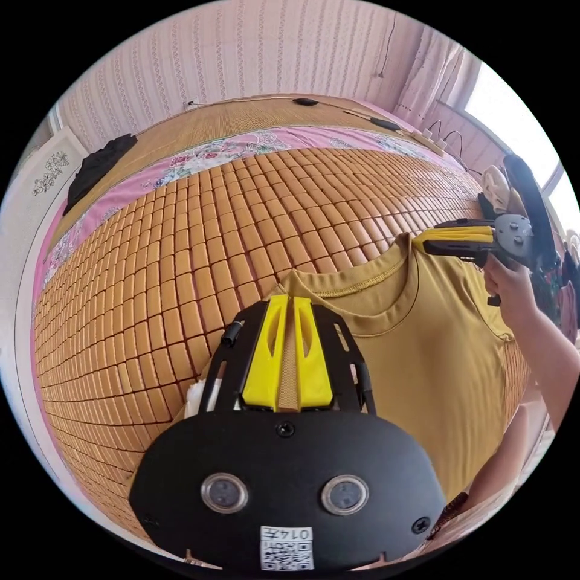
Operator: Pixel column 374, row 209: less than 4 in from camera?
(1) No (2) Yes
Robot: 1
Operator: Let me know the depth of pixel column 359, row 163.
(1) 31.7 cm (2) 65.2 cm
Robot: 1
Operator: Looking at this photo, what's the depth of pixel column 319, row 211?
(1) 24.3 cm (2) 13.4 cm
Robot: 1
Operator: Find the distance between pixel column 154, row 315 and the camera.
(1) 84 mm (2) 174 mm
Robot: 2
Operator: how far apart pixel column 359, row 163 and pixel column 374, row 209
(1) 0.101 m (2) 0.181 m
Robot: 2
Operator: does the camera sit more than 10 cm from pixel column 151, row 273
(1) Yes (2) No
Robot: 1
